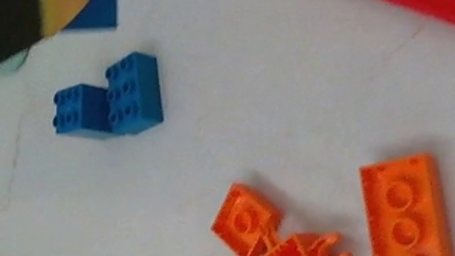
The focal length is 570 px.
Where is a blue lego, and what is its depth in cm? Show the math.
Pixel: (136, 109)
Edge pixels: (131, 54), (137, 133)
Apparent size = √((137 − 131)² + (133 − 54)²) = 79 px
Real size ≈ 5.3 cm
Depth = focal length × real size ÷ apparent size = 570 × 5.3 ÷ 79 = 38.2 cm
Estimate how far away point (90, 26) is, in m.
0.229
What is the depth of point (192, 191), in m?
0.353
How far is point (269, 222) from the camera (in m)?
0.293
